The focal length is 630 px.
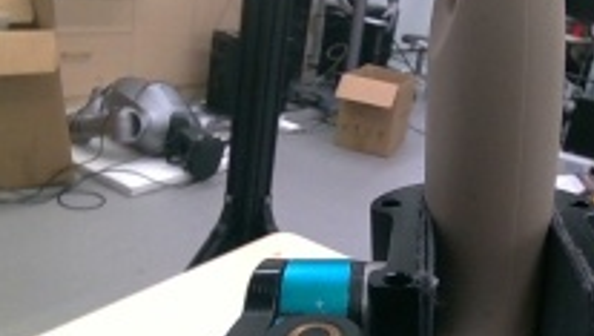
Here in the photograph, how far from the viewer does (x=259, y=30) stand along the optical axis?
1359mm

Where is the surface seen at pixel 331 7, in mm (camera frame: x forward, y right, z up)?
(3825, 224, 958)

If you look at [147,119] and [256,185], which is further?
[147,119]

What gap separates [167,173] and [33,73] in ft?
1.85

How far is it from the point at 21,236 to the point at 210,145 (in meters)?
0.78

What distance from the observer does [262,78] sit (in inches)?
54.98

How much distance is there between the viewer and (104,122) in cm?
255.7

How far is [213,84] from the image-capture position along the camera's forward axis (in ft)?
10.66

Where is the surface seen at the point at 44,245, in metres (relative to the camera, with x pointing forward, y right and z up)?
(1.940, -0.705, -0.227)

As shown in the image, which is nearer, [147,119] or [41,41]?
[41,41]

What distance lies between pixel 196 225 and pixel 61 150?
1.712ft

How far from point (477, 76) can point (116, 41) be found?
304.6cm

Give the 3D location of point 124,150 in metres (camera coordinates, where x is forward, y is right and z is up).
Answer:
(2.596, -0.645, 0.061)

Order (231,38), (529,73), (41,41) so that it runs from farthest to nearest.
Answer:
(231,38) > (41,41) > (529,73)

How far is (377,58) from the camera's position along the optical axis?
3.94 metres

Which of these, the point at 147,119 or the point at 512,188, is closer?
the point at 512,188

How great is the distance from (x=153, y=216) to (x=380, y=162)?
1261mm

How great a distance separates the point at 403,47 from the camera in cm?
417.1

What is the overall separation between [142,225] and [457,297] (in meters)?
2.09

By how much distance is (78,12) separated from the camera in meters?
2.83

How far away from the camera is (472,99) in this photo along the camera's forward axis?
0.275ft

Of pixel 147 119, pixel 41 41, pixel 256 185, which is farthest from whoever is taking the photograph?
pixel 147 119

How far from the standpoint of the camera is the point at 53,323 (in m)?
1.60
